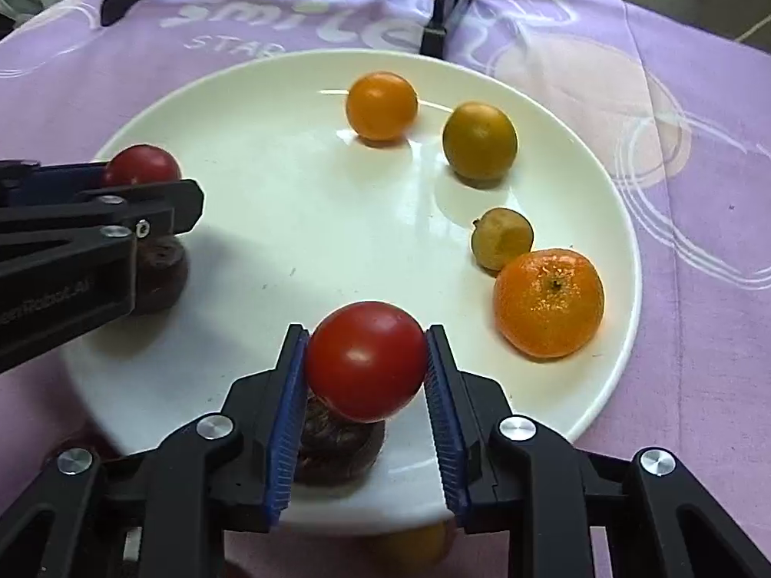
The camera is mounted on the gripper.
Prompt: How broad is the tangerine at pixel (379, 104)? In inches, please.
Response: About 1.5 in

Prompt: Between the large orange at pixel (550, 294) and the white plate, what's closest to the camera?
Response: The large orange

